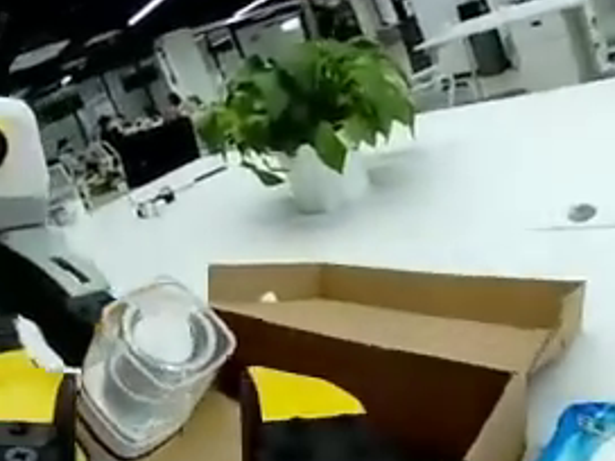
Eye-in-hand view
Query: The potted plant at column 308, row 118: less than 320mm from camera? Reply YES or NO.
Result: NO
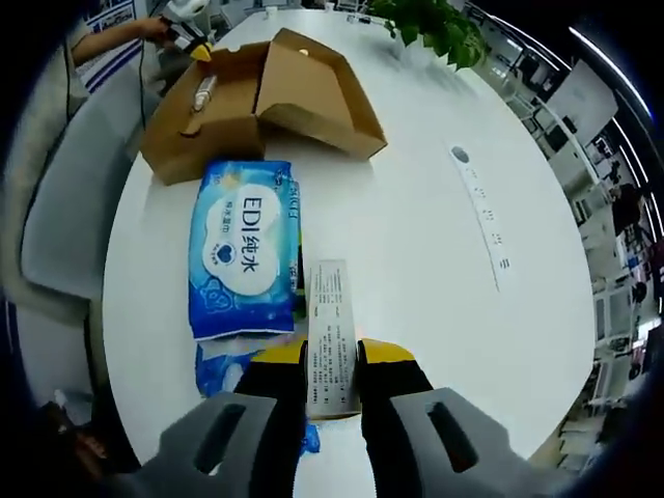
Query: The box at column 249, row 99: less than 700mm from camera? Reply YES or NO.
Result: YES
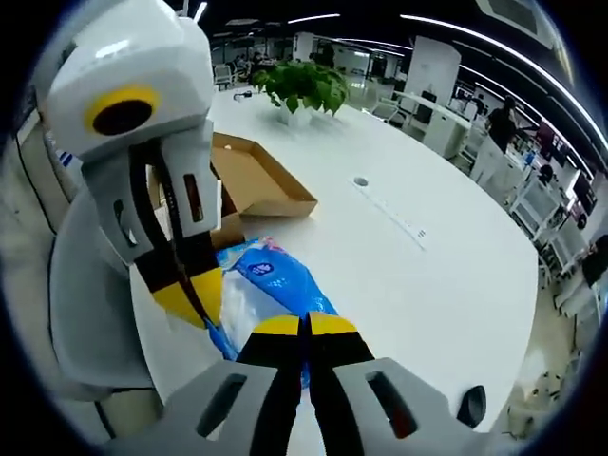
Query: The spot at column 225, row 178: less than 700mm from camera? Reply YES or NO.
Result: YES
